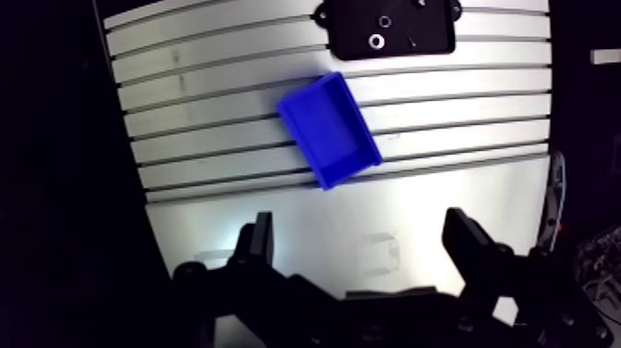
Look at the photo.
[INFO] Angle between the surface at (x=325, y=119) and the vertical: 87 degrees
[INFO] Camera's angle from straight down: 20 degrees
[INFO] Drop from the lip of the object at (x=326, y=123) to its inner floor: 70 millimeters
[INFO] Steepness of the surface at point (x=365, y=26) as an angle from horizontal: 1 degree
